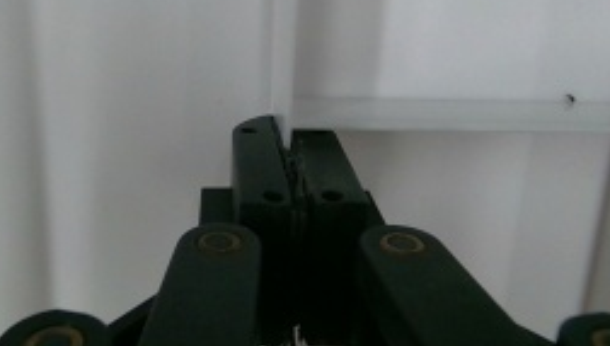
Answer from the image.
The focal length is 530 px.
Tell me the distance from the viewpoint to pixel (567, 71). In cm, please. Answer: 18.9 cm.
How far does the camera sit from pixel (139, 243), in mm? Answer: Roughly 190 mm from the viewpoint.
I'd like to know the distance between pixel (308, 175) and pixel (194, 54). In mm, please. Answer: Around 96 mm.
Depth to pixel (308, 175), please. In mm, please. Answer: About 96 mm from the camera.
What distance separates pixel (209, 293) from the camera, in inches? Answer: Its depth is about 2.6 in.
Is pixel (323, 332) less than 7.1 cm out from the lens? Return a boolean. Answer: false
